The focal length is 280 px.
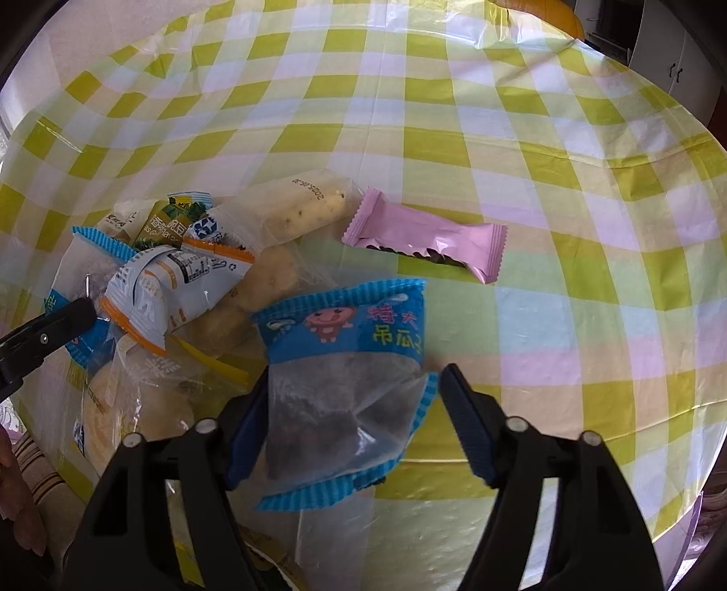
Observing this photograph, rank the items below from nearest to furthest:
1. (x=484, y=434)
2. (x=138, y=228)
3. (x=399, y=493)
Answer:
(x=484, y=434)
(x=399, y=493)
(x=138, y=228)

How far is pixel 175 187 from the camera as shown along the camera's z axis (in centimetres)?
19.1

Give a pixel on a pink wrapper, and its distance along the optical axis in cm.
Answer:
[427,234], 13.5 cm

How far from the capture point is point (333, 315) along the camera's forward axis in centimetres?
10.1

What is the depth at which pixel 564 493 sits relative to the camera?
0.166 ft

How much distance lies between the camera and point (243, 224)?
0.13m

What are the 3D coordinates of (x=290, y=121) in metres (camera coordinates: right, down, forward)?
(-0.071, -0.176, 0.229)

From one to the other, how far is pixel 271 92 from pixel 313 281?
28.0cm

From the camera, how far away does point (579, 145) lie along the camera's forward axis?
0.19 metres

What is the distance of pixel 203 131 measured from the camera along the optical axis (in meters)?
0.24

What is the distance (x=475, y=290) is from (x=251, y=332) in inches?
4.64

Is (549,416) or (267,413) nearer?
(267,413)

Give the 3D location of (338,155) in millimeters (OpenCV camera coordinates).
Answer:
(-19, -113, 199)

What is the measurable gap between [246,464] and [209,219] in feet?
0.39

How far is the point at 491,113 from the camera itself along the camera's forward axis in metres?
0.22

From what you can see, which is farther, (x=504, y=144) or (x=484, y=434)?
(x=504, y=144)

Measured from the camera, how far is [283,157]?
20.0cm

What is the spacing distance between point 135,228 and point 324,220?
0.16 meters
